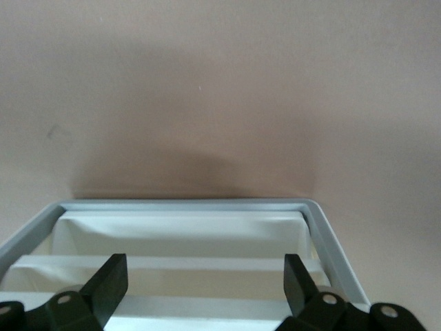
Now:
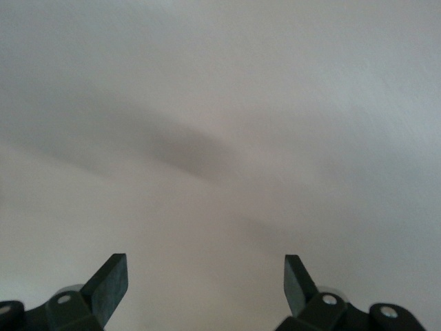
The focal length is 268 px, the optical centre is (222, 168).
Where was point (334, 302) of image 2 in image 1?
on the gripper
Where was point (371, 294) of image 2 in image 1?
[328, 11]
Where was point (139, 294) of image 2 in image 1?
[27, 83]
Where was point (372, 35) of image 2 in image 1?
out of view
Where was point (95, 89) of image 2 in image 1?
out of view
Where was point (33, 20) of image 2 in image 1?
out of view
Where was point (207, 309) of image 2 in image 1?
[116, 92]
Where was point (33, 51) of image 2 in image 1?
out of view
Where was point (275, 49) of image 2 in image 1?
out of view
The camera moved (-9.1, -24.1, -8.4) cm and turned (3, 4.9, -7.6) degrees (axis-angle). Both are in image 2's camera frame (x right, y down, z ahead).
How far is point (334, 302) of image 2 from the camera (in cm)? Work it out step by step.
In image 1: it moves with the camera, so can't triangulate
Depth by eye ≈ 10.2 cm
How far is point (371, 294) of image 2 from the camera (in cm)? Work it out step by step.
In image 1: (328, 11)
Lens distortion: small
Without the rotation = (328, 11) rotated by (-3, -4.9, 7.6) degrees = (317, 47)
Shift in y = 47 - 294 = -247 px
Pixels from centre = 47 - 168 = -121 px
Depth = (focal length * move down - pixels from centre * move ahead) / shift = (268 * (-24.1) - (-121) * (-8.4)) / (-247) = (-6458.8 - 1016.4) / (-247) = -7475.2 / (-247) = 30.3 cm
